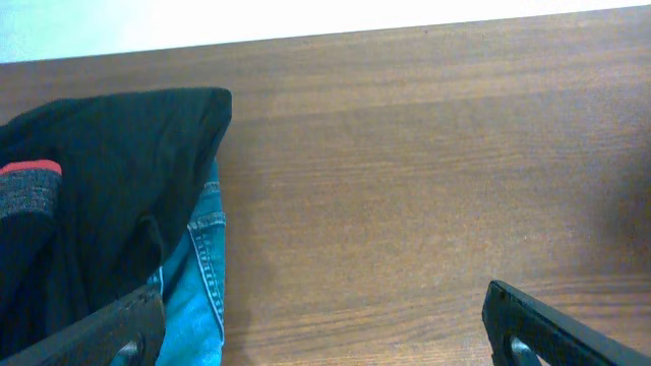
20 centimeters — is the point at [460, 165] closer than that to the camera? No.
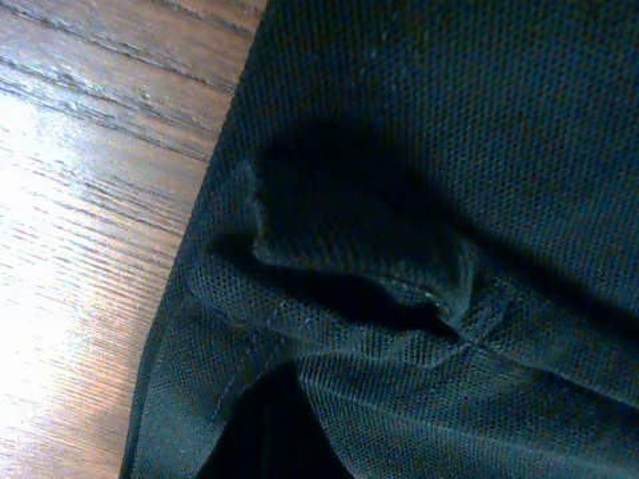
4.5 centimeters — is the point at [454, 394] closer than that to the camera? No.
